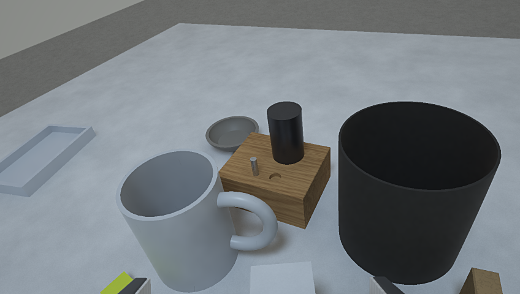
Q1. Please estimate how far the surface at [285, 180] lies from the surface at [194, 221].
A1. roughly 92 mm

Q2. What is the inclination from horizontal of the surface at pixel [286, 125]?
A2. roughly 90 degrees

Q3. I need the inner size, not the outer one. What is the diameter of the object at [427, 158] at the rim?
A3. roughly 86 mm

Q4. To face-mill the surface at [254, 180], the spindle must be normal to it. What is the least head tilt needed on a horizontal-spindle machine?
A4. roughly 90 degrees

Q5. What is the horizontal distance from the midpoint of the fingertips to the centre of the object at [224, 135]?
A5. roughly 238 mm

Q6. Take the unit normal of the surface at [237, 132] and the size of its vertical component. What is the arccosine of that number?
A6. roughly 3 degrees

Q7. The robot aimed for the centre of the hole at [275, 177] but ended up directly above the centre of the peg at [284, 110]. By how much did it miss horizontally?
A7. roughly 31 mm

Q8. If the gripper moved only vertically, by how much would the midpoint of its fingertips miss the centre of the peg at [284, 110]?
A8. roughly 157 mm

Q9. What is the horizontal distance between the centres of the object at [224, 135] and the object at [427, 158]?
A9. roughly 198 mm

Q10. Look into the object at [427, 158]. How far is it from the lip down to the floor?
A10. roughly 88 mm

